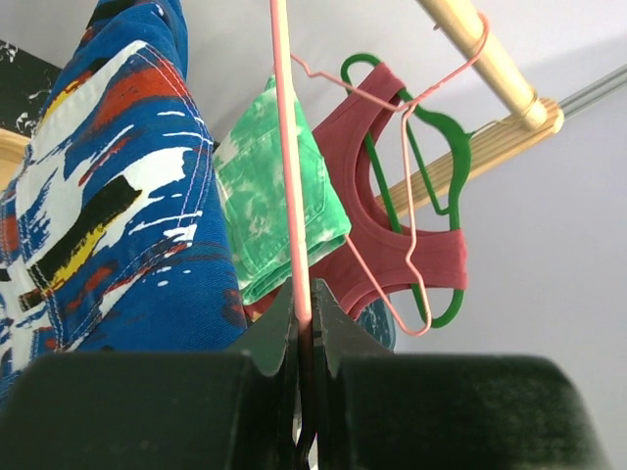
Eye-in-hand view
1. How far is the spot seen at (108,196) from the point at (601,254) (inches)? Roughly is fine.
I get 35 inches.
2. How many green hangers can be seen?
There is one green hanger.
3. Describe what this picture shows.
A dark gripper is in front of a pink rod-like piece, with colourful fabric items and hangers on a wooden rack behind it.
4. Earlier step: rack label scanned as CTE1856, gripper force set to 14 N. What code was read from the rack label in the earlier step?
CTE1856
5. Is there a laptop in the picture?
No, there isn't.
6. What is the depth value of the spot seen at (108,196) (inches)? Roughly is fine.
I'd estimate 7 inches.
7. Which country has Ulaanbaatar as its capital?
Mongolia
